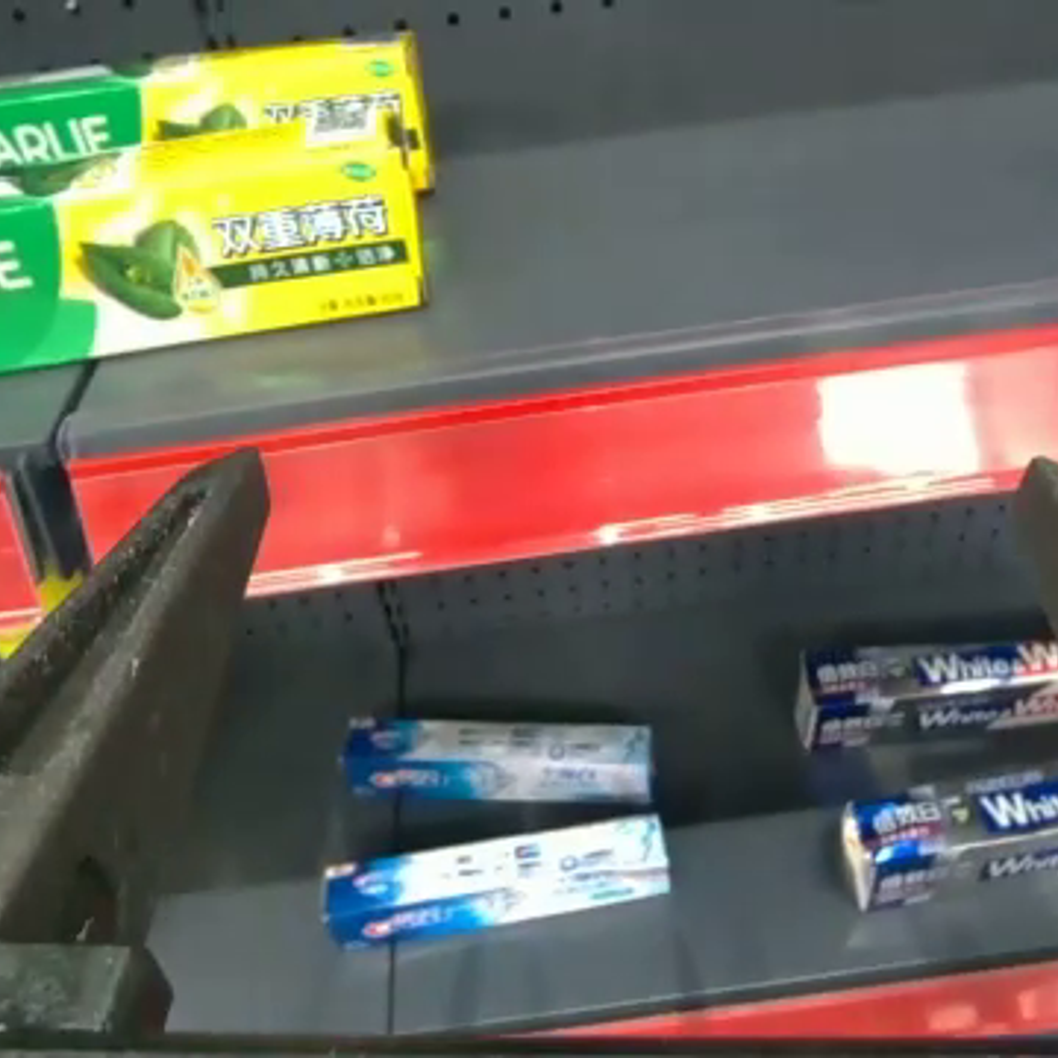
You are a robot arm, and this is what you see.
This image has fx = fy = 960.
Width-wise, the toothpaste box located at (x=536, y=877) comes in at 5.3 centimeters.
